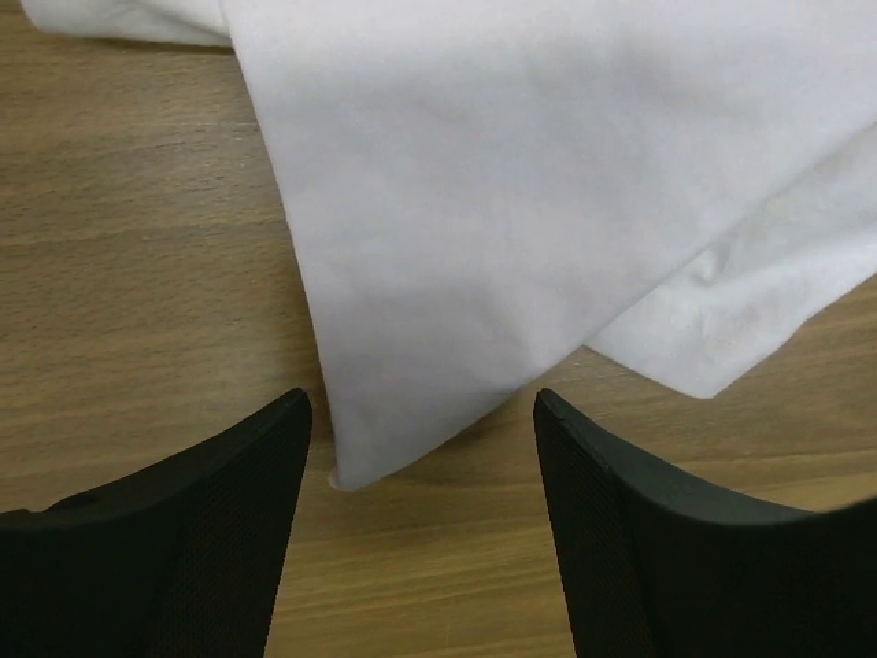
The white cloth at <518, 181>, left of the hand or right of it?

right

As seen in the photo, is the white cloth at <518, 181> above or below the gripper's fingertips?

above

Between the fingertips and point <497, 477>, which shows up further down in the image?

point <497, 477>

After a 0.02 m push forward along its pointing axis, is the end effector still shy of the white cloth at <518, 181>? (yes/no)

yes

